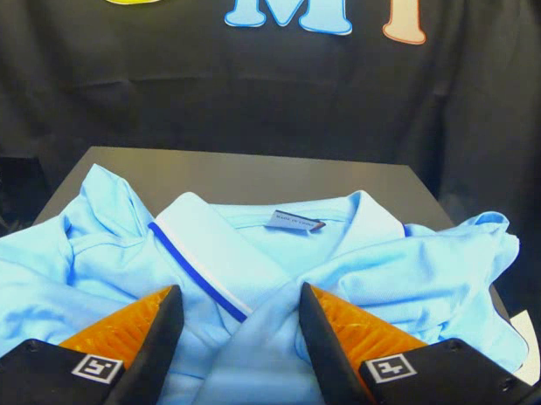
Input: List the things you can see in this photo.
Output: A light blue collared shirt, a dark flat surface, a black cloth backdrop, some colourful cut-out letters and two gripper fingers with orange pads and square markers.
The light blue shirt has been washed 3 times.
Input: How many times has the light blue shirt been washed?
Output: 3 times
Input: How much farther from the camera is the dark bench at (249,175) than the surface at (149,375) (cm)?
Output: About 20.6cm
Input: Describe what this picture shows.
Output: Two gripper fingers with orange pads reach toward a rumpled light blue shirt on a dark surface, with a black cloth and parts of colourful letters behind it.
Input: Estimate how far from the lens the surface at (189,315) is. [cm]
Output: About 13.0cm
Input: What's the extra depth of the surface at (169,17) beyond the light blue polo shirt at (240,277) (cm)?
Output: About 44.7cm
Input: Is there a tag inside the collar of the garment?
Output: Yes, there is a small tag inside the collar.
